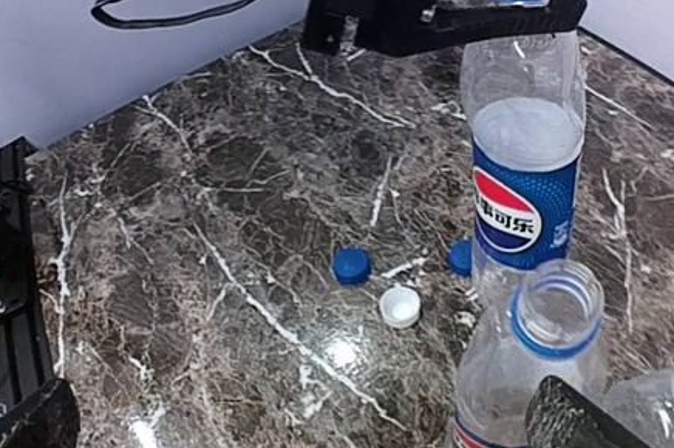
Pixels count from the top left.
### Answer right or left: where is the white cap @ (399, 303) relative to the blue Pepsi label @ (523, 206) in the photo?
left

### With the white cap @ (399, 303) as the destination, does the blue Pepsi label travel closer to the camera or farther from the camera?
farther

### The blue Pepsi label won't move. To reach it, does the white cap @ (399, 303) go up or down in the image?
up

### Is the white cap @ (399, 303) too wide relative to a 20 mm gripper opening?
yes

